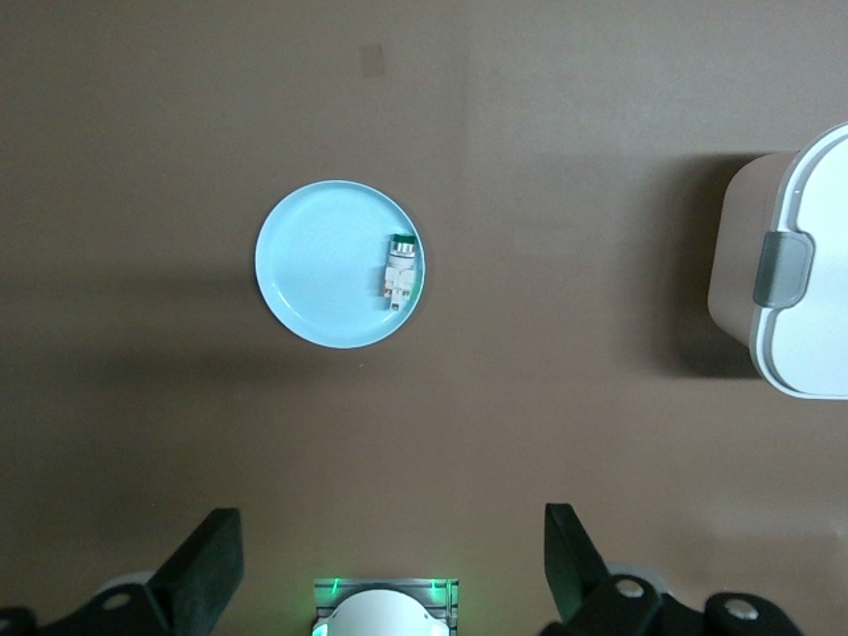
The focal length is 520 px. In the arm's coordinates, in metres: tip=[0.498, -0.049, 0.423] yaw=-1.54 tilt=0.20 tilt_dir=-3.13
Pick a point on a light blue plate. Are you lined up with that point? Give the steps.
Light blue plate: at (313, 265)
Where the gripper would land: (419, 271)
Offset right in the image ≈ -0.119 m
Offset up in the image ≈ 0.008 m
Image right, in the arm's axes = (cos(yaw), sin(yaw)) = (cos(-1.54), sin(-1.54)) = (0.031, -1.000)
Image up, in the arm's axes = (-sin(yaw), cos(yaw)) = (1.000, 0.031)
Move = offset right × image right + offset up × image up = -0.119 × (0.031, -1.000) + 0.008 × (1.000, 0.031) = (0.004, 0.119) m
New position = tip + move = (0.498, -0.049) + (0.004, 0.119) = (0.502, 0.070) m
Length of the move = √(0.004² + 0.119²) = 0.119 m
Lined up (within 0.02 m)? 0.119 ≥ 0.02, so no
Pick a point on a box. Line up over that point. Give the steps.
Box: at (795, 285)
Where the gripper would land: (419, 271)
Offset right in the image ≈ 0.319 m
Offset up in the image ≈ 0.008 m (as if seen from straight overhead; perspective puts the point's pixel below the landing spot)
Image right, in the arm's axes = (cos(yaw), sin(yaw)) = (cos(-1.54), sin(-1.54)) = (0.031, -1.000)
Image up, in the arm's axes = (-sin(yaw), cos(yaw)) = (1.000, 0.031)
Move = offset right × image right + offset up × image up = 0.319 × (0.031, -1.000) + 0.008 × (1.000, 0.031) = (0.018, -0.319) m
New position = tip + move = (0.498, -0.049) + (0.018, -0.319) = (0.516, -0.368) m
Length of the move = √(0.018² + (-0.319)²) = 0.320 m
Lined up to begin with (within 0.02 m)? 0.320 ≥ 0.02, so no
